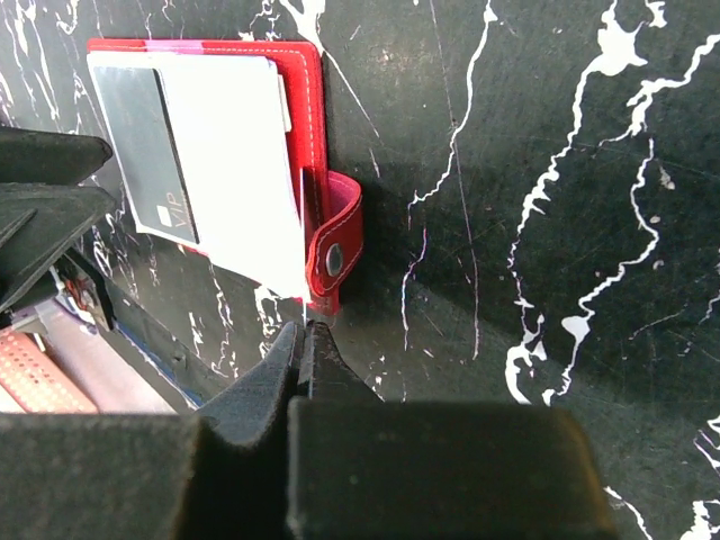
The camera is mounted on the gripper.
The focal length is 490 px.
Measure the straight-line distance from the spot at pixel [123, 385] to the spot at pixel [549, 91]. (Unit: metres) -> Roughly 0.567 m
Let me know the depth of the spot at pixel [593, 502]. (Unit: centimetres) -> Roughly 3.0 cm
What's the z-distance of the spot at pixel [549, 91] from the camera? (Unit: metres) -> Roughly 0.113 m
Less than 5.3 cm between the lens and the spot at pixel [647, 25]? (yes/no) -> No
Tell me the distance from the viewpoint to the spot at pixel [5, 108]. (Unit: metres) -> Roughly 0.387 m
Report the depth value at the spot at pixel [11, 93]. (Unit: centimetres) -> Roughly 36.1 cm
